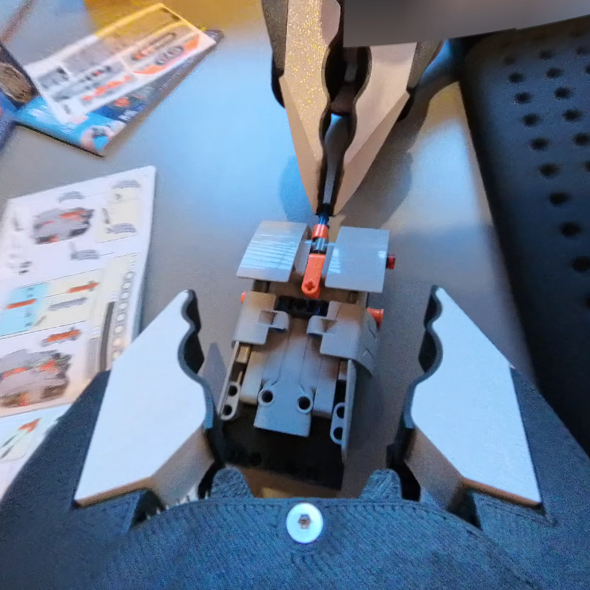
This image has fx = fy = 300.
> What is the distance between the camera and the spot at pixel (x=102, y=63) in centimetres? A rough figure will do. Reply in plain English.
The camera's distance to the spot at pixel (x=102, y=63) comes out to 35 centimetres.
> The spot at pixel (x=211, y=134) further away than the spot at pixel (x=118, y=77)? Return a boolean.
False
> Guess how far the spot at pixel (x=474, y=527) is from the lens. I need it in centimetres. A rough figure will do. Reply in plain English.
The range from the camera to the spot at pixel (x=474, y=527) is 5 centimetres.
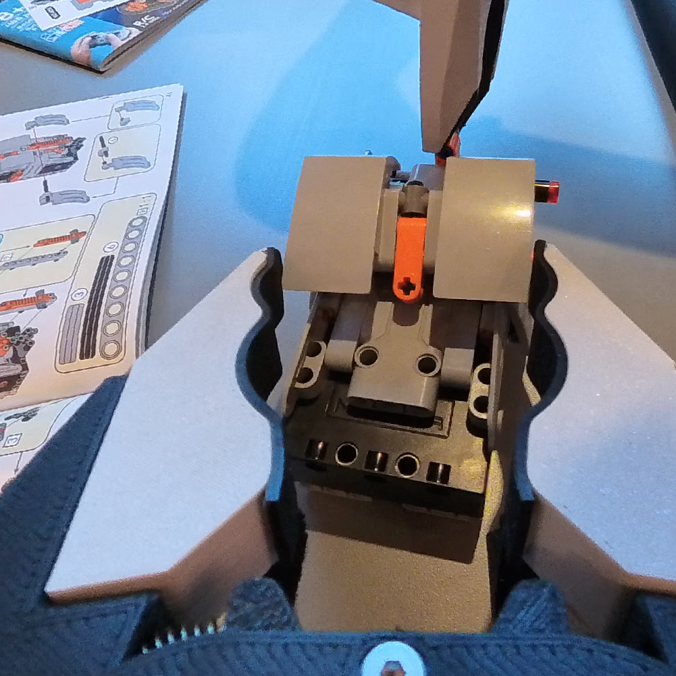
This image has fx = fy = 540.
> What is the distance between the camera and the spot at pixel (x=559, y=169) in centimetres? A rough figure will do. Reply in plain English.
The camera's distance to the spot at pixel (x=559, y=169) comes out to 22 centimetres.
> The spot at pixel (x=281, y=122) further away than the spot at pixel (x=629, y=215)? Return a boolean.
True
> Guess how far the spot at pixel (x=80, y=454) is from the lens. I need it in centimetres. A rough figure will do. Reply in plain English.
The range from the camera to the spot at pixel (x=80, y=454) is 8 centimetres.
